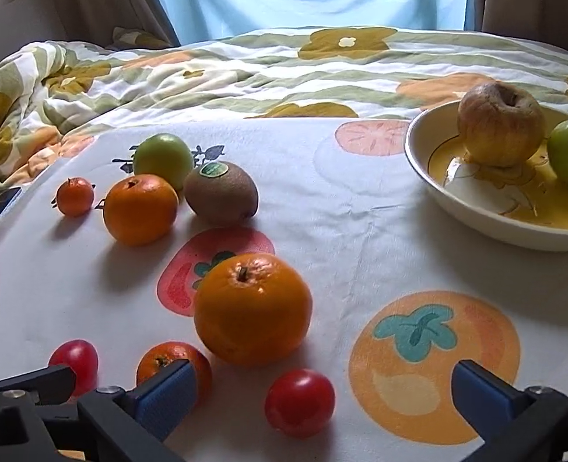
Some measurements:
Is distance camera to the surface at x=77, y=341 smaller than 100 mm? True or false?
false
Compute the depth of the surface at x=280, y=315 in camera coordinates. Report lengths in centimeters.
Approximately 20.2 cm.
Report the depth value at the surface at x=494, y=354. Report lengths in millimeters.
Close to 204 mm.
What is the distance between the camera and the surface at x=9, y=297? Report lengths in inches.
I'd say 11.8 in.
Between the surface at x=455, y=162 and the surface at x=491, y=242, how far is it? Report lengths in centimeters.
9.3 cm
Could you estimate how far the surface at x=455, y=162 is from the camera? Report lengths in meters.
Its depth is about 0.335 m.
